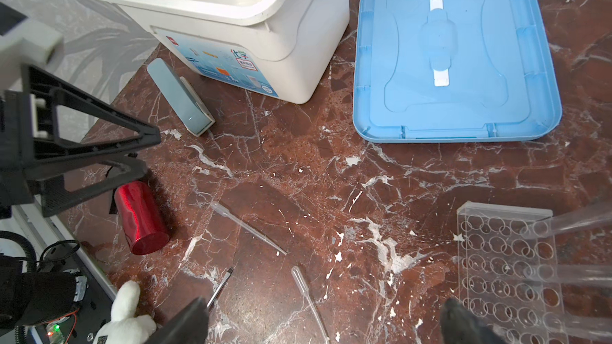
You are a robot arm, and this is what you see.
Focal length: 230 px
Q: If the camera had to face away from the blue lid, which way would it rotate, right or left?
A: left
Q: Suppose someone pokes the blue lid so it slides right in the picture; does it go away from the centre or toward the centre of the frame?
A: away from the centre
